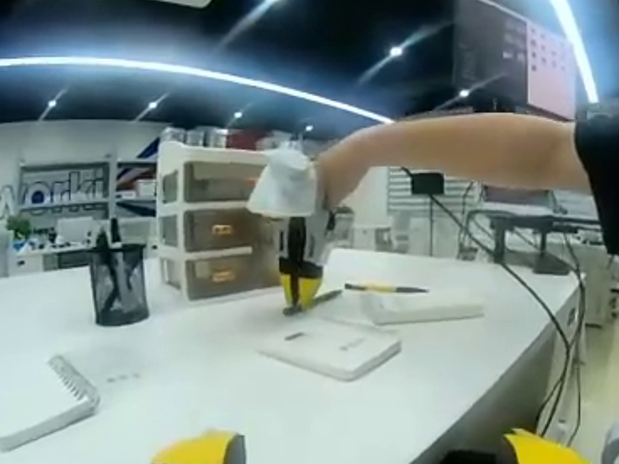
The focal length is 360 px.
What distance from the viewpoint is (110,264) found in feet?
1.290

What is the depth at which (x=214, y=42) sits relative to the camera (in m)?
3.261

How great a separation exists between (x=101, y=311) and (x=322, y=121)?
580.5 cm

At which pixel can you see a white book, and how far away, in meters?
(328, 348), 0.289 meters

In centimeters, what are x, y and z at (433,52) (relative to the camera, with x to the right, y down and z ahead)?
(128.6, -206.0, 346.7)

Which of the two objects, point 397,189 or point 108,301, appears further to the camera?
point 397,189

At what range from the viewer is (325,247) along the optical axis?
1.383ft

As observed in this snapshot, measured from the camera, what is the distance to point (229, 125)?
5.844 metres

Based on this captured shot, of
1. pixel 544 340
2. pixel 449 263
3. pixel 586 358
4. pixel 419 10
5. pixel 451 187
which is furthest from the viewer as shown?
pixel 451 187

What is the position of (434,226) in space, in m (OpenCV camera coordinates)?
(1.773, -0.101, 4.841)

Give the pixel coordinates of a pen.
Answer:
(386, 288)

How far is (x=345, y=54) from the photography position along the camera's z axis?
367.2cm

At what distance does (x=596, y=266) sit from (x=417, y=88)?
11.065 feet

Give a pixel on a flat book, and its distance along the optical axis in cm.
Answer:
(416,303), 42.1 cm

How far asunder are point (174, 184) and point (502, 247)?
3.242 ft

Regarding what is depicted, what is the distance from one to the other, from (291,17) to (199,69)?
1276 mm

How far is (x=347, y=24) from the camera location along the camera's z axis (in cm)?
304.8

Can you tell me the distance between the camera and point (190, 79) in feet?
13.647

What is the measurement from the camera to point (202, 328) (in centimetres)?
38.4

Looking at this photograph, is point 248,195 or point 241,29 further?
point 241,29
